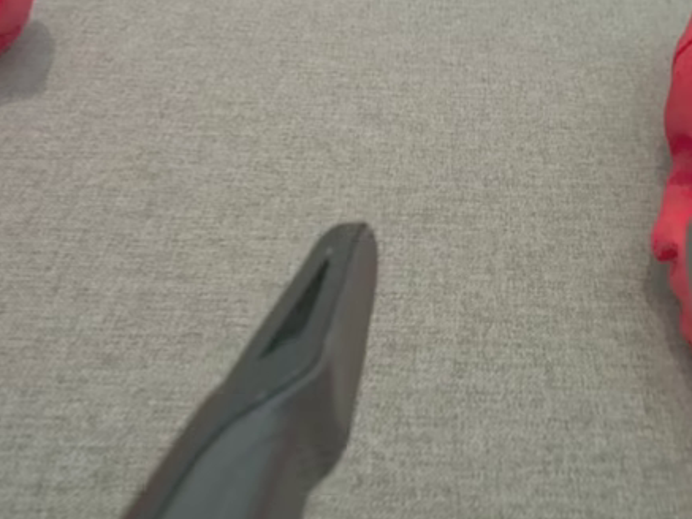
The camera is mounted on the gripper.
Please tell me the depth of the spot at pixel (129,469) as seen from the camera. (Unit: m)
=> 0.182 m
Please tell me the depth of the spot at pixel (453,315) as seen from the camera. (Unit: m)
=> 0.198 m
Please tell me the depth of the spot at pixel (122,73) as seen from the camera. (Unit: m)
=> 0.285 m
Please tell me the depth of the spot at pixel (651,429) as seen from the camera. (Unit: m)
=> 0.171 m
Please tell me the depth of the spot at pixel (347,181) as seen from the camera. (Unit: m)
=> 0.235 m
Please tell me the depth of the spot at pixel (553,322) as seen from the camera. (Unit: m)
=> 0.194 m
